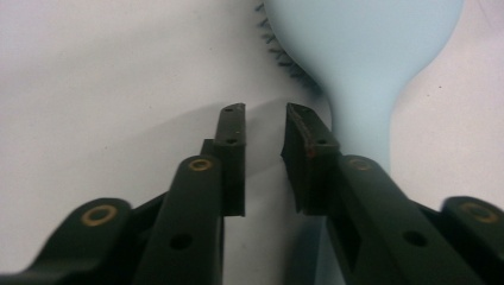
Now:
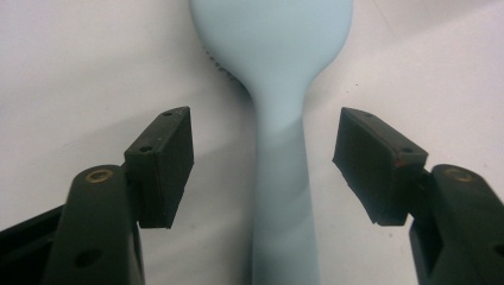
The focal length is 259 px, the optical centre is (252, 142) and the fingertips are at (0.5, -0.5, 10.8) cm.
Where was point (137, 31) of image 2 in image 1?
[186, 17]
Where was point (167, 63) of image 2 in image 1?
[219, 55]
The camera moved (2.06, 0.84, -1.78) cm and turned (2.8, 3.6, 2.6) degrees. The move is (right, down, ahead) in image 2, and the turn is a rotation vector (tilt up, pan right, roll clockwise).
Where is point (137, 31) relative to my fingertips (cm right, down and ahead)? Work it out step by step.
Match in image 1: (186, 17)
Lens distortion: small
With the camera's turn undone = (186, 17) rotated by (-2.8, -3.6, -2.6) degrees = (165, 34)
Disparity in x = 165 - 137 = 28 px
Pixels from centre = 165 - 252 = -87 px
Depth = (focal length × move right - pixels from centre × move ahead) / disparity = (259 × 2.06 - (-87) × (-1.78)) / 28 = (533.54 - 154.86) / 28 = 378.68 / 28 = 13.5 cm
Right of the camera ≈ -6.1 cm
Down from the camera ≈ -5.9 cm
From the fingertips = (right, down, depth) - fingertips = (-6.1, -5.9, 13.5) - (0.5, -0.5, 10.8) = (-6.6, -5.4, 2.7) cm
Between the fingers? no
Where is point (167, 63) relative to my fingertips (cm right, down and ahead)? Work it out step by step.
Match in image 1: (219, 55)
Lens distortion: small
With the camera's turn undone = (219, 55) rotated by (-2.8, -3.6, -2.6) degrees = (199, 70)
Disparity in x = 199 - 167 = 32 px
Pixels from centre = 199 - 252 = -53 px
Depth = (focal length × move right - pixels from centre × move ahead) / disparity = (259 × 2.06 - (-53) × (-1.78)) / 32 = (533.54 - 94.34) / 32 = 439.2 / 32 = 13.7 cm
Right of the camera = (x - centre x) × depth / focal length = (167 - 252) × 13.7 / 259 = -4.5 cm
Down from the camera = (y - centre y) × depth / focal length = (63 - 142) × 13.7 / 259 = -4.2 cm
From the fingertips = (right, down, depth) - fingertips = (-4.5, -4.2, 13.7) - (0.5, -0.5, 10.8) = (-5.0, -3.7, 2.9) cm
Between the fingers? no
